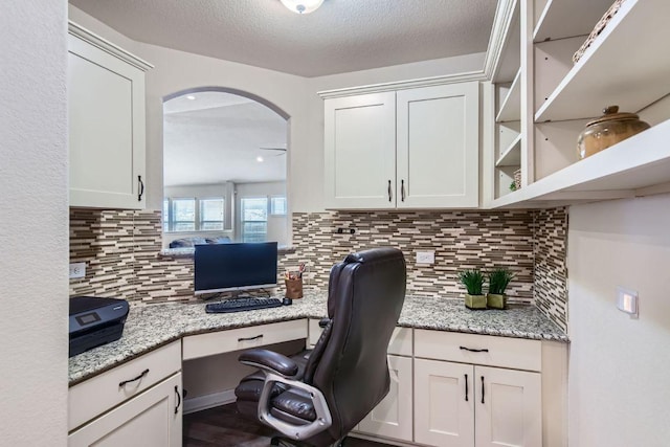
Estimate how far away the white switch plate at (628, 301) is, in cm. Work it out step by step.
Opposite edges: (631, 290), (631, 317)
Real size ~ 9.0 cm
Apparent size = 317 - 290 = 27 px
Focal length ~ 340 px
Depth = focal length * real size / apparent size = 340 * 9.0 / 27 = 113.3 cm
